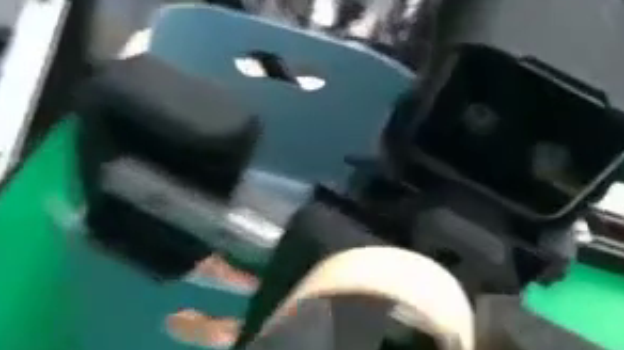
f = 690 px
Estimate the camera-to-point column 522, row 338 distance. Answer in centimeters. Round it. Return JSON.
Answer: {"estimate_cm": 9}
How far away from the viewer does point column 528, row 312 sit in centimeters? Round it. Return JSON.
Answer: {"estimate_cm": 10}
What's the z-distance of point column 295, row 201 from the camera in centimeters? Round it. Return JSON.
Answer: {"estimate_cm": 52}
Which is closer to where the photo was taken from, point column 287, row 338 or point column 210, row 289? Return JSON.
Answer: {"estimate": "point column 287, row 338"}
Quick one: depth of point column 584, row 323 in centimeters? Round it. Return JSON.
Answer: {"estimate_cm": 51}
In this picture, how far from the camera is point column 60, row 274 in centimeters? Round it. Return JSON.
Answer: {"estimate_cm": 41}
